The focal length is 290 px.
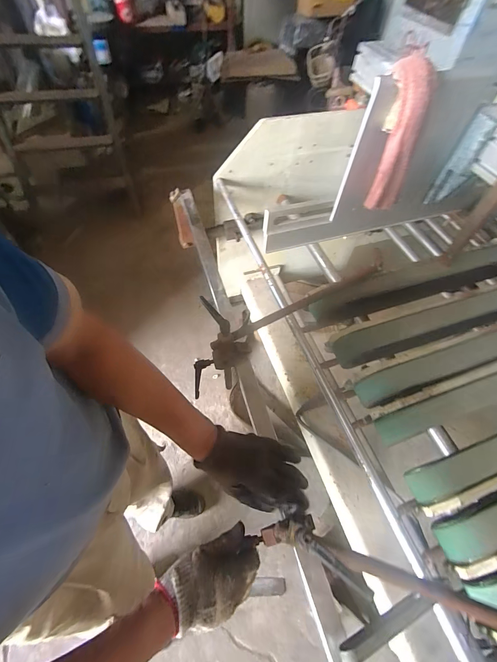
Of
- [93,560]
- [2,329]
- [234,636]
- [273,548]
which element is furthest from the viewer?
[273,548]

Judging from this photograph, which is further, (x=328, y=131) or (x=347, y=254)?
(x=347, y=254)

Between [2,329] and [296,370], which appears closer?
[2,329]

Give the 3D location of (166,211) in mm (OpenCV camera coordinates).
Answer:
(-625, -913, 2240)

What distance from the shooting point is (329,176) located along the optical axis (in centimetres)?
98.4

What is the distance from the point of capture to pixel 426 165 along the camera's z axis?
2.056 feet

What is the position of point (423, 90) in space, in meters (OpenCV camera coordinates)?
(0.267, -0.365, 0.444)

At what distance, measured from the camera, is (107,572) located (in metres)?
0.51

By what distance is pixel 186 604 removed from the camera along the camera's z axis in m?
0.35

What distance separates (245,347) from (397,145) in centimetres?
43.4

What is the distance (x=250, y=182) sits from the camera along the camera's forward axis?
927mm

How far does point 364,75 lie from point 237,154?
1.298 feet

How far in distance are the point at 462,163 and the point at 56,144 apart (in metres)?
2.56

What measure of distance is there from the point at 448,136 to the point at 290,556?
1364mm

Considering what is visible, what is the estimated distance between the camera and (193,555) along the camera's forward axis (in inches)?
15.46

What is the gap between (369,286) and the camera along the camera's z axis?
62.0 cm

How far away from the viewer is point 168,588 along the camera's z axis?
35.8 centimetres

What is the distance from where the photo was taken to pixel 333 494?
0.86 m

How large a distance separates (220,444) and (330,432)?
2.058 ft

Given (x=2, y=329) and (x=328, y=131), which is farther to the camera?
(x=328, y=131)

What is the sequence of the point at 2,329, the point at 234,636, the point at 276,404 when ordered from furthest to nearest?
1. the point at 276,404
2. the point at 234,636
3. the point at 2,329

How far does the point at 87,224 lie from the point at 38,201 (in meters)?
0.34

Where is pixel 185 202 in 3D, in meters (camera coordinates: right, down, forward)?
(-0.178, -0.365, 0.830)
